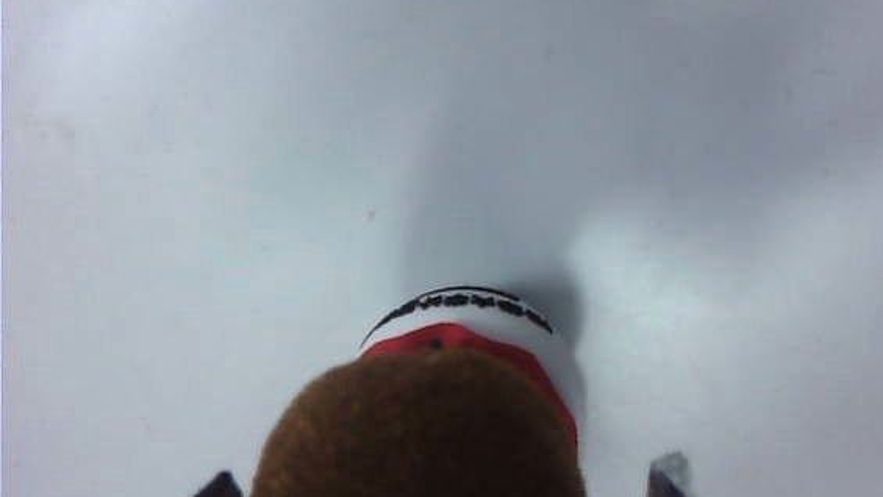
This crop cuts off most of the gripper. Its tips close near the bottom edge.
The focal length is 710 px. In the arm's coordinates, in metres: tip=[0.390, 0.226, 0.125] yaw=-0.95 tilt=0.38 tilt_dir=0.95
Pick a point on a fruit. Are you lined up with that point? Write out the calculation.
Fruit: at (419, 471)
Going straight down, the gripper lands at: (442, 479)
Error right in the image ≈ 0.000 m
Error up in the image ≈ 0.009 m
Image right, in the arm's axes = (cos(yaw), sin(yaw)) = (cos(-0.95), sin(-0.95)) = (0.582, -0.813)
Image up, in the arm's axes = (-sin(yaw), cos(yaw)) = (0.813, 0.582)
Move = error right × image right + error up × image up = 0.000 × (0.582, -0.813) + 0.009 × (0.813, 0.582) = (0.007, 0.005) m
New position = tip + move = (0.390, 0.226) + (0.007, 0.005) = (0.397, 0.231) m
Length of the move = √(0.007² + 0.005²) = 0.009 m
Lined up (within 0.02 m)? 0.009 < 0.02, so yes
